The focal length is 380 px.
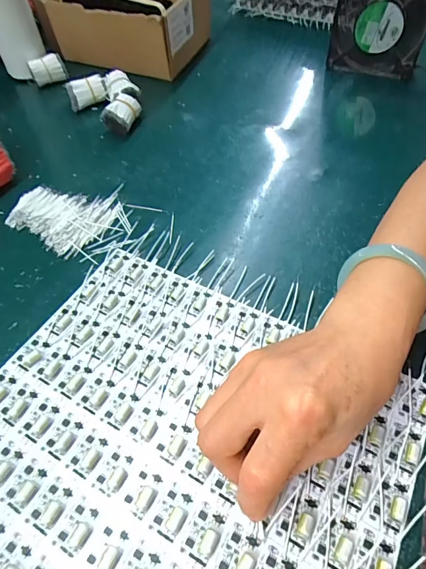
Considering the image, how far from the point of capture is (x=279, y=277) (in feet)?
1.10

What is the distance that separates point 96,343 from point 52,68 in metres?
0.44

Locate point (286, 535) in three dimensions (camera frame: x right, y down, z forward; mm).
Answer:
(43, 147, 221)

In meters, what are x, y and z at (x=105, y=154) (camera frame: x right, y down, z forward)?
(-0.130, -0.158, 0.455)

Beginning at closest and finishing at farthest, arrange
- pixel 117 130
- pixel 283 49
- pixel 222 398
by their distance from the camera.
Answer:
1. pixel 222 398
2. pixel 117 130
3. pixel 283 49

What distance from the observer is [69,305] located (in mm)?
324

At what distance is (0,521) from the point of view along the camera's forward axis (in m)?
0.23

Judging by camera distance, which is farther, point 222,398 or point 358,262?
point 358,262

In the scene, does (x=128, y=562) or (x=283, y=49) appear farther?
(x=283, y=49)

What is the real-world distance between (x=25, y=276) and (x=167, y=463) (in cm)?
21.4

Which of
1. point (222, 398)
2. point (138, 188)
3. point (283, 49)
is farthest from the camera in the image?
point (283, 49)

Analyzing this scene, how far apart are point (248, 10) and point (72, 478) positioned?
2.536ft

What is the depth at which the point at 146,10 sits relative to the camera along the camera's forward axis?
477mm

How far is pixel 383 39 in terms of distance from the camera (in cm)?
50.6

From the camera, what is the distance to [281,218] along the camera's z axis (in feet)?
1.25

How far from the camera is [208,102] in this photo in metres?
0.51

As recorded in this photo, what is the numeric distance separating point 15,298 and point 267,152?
1.036 ft

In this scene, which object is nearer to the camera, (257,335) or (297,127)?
(257,335)

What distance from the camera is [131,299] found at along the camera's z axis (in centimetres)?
32.7

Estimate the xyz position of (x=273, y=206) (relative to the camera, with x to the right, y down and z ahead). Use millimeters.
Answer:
(63, -81, 390)

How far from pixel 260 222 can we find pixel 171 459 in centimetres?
23.1

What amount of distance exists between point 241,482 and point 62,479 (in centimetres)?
12.5

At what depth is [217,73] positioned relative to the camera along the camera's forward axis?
547 mm
